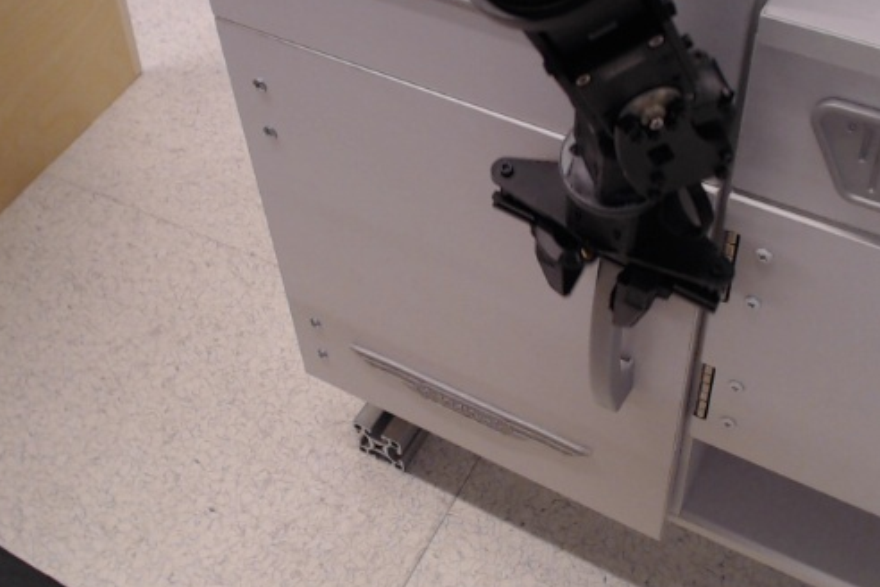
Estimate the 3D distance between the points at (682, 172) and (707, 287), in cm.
8.4
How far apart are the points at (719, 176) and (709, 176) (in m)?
0.005
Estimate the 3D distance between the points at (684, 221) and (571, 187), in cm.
6.4
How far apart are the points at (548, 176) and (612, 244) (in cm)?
4.0
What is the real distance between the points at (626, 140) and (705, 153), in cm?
3.8
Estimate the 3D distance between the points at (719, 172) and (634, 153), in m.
0.047
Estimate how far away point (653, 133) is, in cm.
32.4
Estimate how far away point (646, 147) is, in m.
0.330
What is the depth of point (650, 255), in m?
0.416
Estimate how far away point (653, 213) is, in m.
0.418
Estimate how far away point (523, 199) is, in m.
0.429
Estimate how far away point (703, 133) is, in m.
0.352
